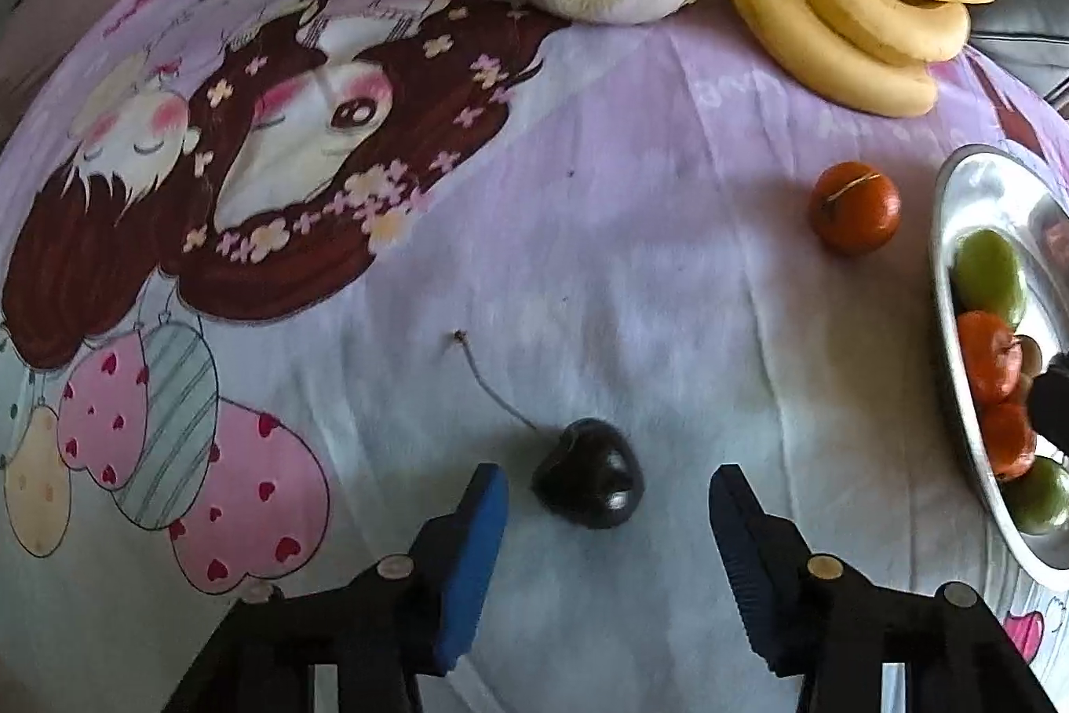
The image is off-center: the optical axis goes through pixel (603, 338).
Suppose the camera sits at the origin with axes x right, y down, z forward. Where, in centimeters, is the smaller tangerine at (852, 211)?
9.4, -5.3, 15.9
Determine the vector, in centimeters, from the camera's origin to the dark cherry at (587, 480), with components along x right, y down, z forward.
-0.4, 3.3, 12.0
